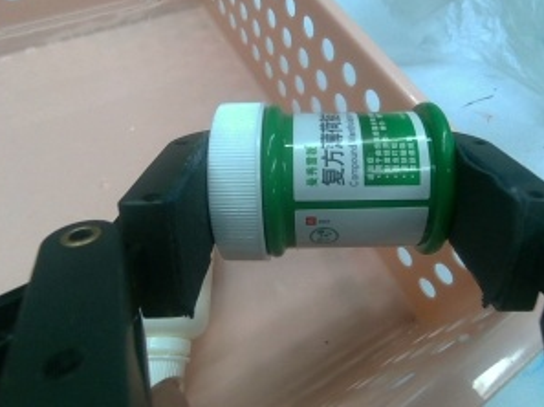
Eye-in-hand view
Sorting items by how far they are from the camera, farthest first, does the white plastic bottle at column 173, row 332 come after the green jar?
no
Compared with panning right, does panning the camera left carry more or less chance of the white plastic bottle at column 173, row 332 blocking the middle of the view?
more
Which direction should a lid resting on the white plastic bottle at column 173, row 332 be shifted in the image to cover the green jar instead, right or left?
right
